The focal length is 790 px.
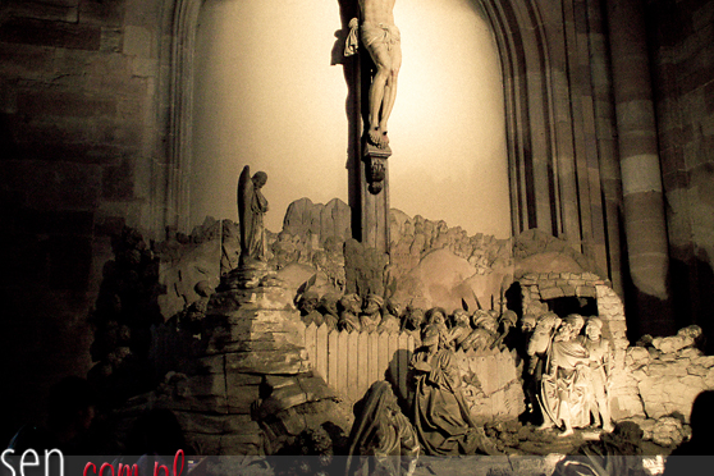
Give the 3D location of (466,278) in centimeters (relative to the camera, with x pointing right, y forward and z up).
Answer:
(120, 872, -44)

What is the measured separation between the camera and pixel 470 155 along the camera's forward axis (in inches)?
376

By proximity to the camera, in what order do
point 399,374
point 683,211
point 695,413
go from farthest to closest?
point 683,211
point 399,374
point 695,413

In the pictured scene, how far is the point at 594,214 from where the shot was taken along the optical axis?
9.37 m

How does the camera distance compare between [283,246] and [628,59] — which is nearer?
[283,246]

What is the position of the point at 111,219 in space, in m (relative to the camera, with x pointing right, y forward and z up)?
(-2.36, 7.62, 0.18)

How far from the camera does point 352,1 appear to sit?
30.8 feet

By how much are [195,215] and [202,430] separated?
3083 mm

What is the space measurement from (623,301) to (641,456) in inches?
126

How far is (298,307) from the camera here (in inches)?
297

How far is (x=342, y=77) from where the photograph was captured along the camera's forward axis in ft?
30.5

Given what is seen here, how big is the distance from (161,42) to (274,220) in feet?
7.34

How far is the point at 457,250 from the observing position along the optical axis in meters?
8.81

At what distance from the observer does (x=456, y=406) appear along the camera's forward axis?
6.64 meters

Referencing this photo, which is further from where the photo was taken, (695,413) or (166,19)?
(166,19)

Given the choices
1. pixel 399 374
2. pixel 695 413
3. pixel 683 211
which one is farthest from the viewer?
pixel 683 211

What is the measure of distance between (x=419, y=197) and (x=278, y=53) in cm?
234

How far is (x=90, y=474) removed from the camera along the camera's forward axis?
3.73m

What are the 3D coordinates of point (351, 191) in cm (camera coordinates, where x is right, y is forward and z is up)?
(-7, 890, 53)

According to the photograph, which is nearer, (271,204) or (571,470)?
(571,470)

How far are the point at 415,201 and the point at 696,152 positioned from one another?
3.30 metres

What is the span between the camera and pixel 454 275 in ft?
28.5

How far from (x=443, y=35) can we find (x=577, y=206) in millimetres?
2699
